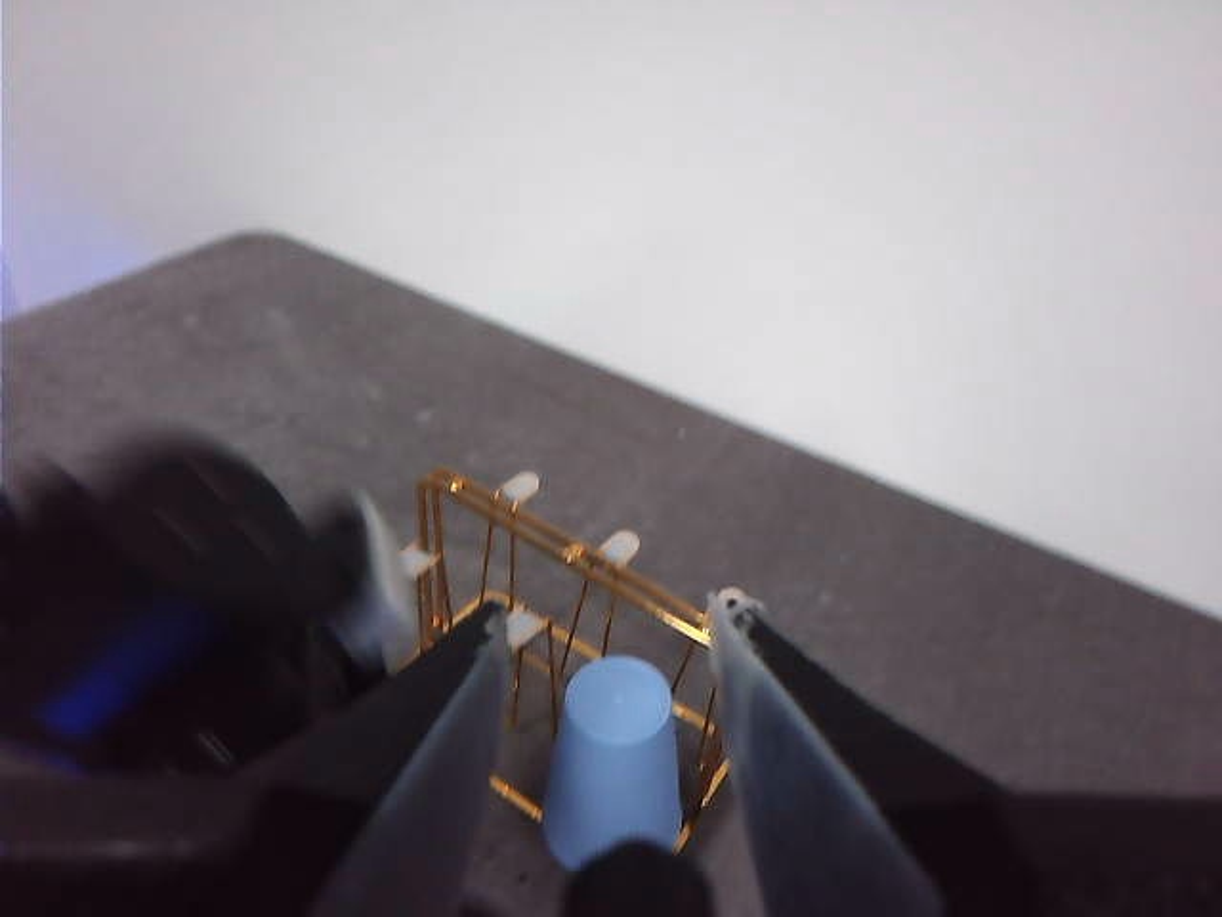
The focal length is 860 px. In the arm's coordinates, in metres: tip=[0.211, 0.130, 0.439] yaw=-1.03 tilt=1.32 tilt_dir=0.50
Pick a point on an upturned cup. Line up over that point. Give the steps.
Upturned cup: at (613, 763)
Spot straight below the gripper: (583, 849)
Error right in the image ≈ 0.040 m
Error up in the image ≈ 0.179 m
Image right, in the arm's axes = (cos(yaw), sin(yaw)) = (cos(-1.03), sin(-1.03)) = (0.515, -0.857)
Image up, in the arm's axes = (-sin(yaw), cos(yaw)) = (0.857, 0.515)
Move = error right × image right + error up × image up = 0.040 × (0.515, -0.857) + 0.179 × (0.857, 0.515) = (0.174, 0.058) m
Target = tip + move = (0.211, 0.130) + (0.174, 0.058) = (0.385, 0.188) m
Distance to move = √(0.174² + 0.058²) = 0.183 m
Lined up to begin with (within 0.02 m)? 0.183 ≥ 0.02, so no
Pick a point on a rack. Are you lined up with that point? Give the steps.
Rack: at (571, 556)
Spot straight below the gripper: (583, 849)
Error right in the image ≈ 0.007 m
Error up in the image ≈ 0.279 m
Image right, in the arm's axes = (cos(yaw), sin(yaw)) = (cos(-1.03), sin(-1.03)) = (0.515, -0.857)
Image up, in the arm's axes = (-sin(yaw), cos(yaw)) = (0.857, 0.515)
Move = error right × image right + error up × image up = 0.007 × (0.515, -0.857) + 0.279 × (0.857, 0.515) = (0.243, 0.138) m
Target = tip + move = (0.211, 0.130) + (0.243, 0.138) = (0.454, 0.268) m
Distance to move = √(0.243² + 0.138²) = 0.279 m
Lined up (within 0.02 m)? 0.279 ≥ 0.02, so no
